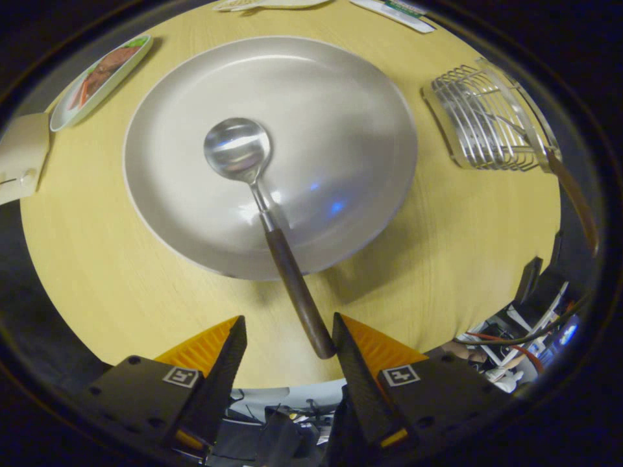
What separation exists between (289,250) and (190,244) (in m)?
0.066

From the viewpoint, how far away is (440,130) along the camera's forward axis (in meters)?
0.142

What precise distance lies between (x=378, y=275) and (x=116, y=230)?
24.0cm

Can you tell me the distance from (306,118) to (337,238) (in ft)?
0.318

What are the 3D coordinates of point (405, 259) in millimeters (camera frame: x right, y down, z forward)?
(78, 24, 162)

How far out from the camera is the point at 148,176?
116 millimetres

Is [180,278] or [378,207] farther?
[180,278]

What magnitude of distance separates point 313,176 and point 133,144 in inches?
5.43

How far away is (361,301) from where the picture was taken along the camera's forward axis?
0.167 metres

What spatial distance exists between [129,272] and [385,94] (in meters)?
0.275

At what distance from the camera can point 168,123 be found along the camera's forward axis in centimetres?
11.2

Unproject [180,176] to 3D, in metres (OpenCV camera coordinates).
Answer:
(-0.092, -0.048, 0.126)

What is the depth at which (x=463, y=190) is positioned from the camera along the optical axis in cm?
15.4

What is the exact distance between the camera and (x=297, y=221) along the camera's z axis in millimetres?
141

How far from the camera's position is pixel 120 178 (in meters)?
0.127

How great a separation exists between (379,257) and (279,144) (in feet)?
0.396

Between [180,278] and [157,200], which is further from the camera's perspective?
[180,278]

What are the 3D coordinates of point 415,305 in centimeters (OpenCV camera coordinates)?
(9.8, 7.5, 17.0)

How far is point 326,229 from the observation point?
140mm

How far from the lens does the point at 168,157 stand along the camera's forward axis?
0.121 m

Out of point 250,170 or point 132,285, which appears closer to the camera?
point 250,170
